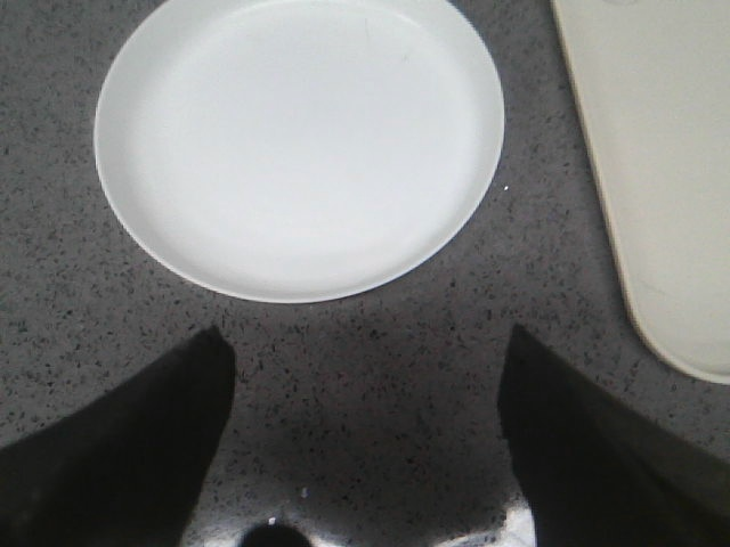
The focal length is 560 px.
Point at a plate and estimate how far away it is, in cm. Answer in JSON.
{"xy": [299, 138], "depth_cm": 26.8}
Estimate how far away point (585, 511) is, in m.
0.085
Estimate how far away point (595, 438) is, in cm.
8.1
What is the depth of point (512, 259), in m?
0.244
